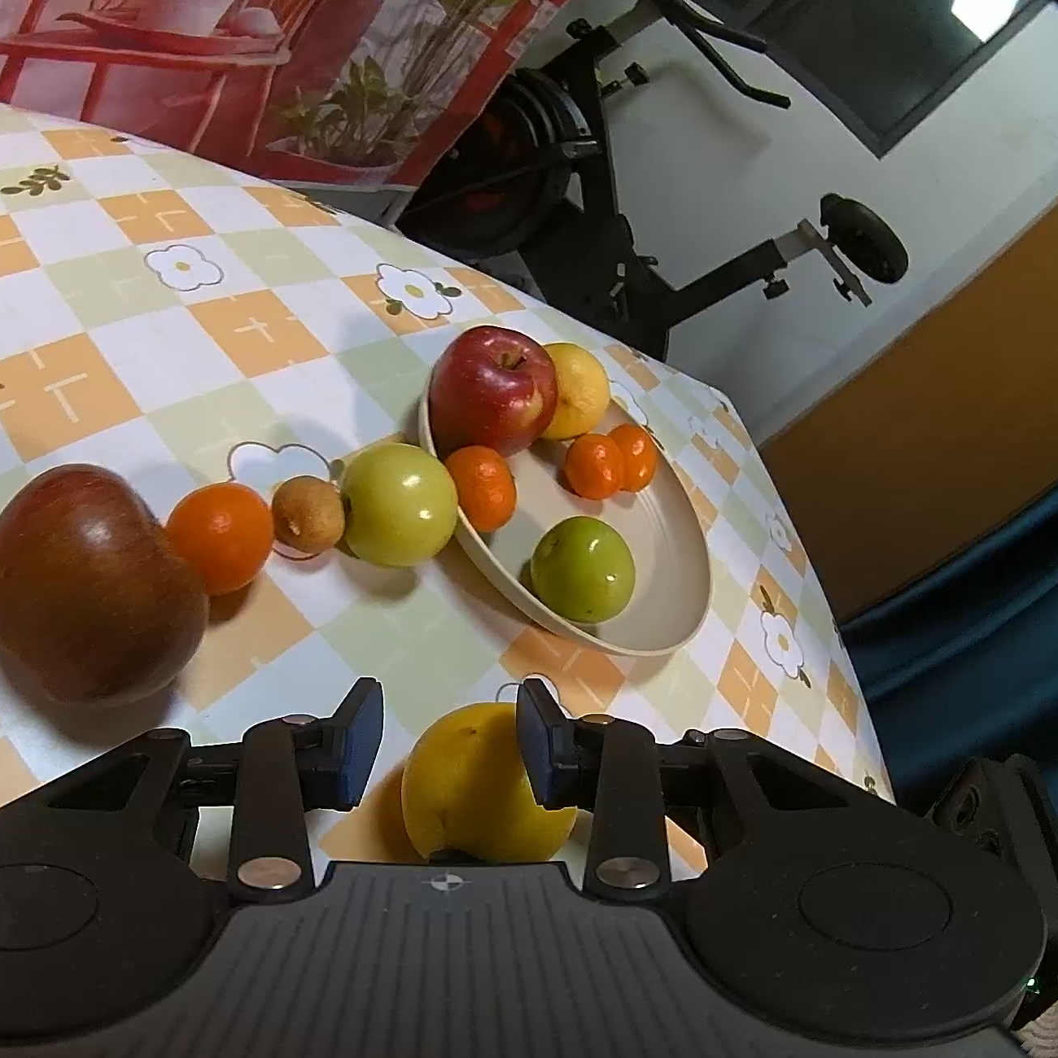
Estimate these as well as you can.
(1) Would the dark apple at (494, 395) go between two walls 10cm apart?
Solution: Yep.
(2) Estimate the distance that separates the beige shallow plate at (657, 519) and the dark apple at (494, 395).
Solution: Approximately 16.3cm.
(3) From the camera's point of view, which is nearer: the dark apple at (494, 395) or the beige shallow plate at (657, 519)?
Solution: The dark apple.
